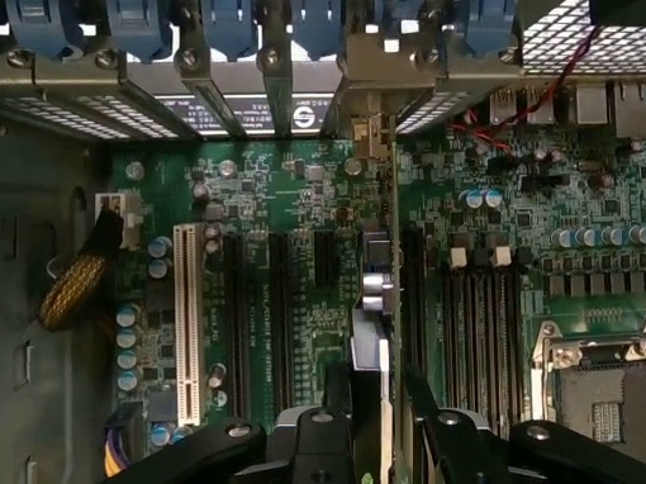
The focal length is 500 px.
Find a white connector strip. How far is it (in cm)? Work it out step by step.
Pixel: (186, 321)
Opposite edges: (188, 223), (191, 423)
Apparent size = √((191 - 188)² + (423 - 223)²) = 200 px
True size ≈ 8.6 cm
Distance = focal length · true size / apparent size = 500 · 8.6 / 200 = 21.5 cm
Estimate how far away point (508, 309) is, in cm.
23.8
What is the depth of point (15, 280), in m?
0.161
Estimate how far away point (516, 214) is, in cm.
24.4
